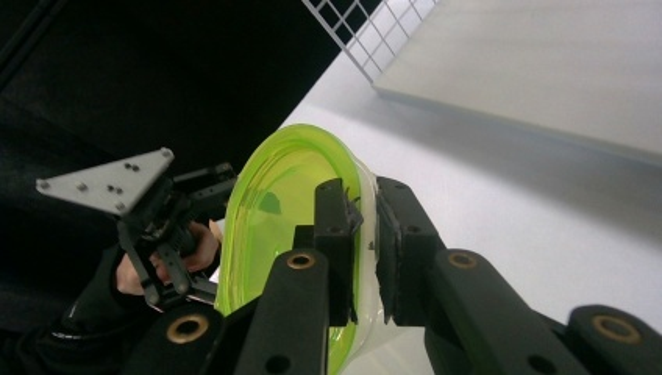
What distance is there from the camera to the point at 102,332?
36.6 centimetres

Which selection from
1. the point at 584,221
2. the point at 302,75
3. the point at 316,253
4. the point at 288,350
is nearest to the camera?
the point at 288,350

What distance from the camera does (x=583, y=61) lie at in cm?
22.6

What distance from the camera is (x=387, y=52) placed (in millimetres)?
415

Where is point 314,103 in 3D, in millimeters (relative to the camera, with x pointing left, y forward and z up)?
(22, 475, 116)

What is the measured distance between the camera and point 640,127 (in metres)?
0.184

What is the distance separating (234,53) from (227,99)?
0.150 meters

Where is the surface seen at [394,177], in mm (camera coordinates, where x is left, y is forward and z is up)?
(-58, 307, 9)

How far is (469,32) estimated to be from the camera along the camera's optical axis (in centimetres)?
31.7

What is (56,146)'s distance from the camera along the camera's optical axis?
0.951 m

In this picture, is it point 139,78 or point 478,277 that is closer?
point 478,277

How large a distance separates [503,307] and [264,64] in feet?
3.955

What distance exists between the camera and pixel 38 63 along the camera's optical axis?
0.879 meters

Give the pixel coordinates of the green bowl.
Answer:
[284, 235]

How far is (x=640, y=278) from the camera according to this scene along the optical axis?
0.542 feet

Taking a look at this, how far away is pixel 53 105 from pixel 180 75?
0.344 metres

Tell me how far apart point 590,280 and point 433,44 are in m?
0.258

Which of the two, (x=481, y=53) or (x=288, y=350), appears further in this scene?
(x=481, y=53)
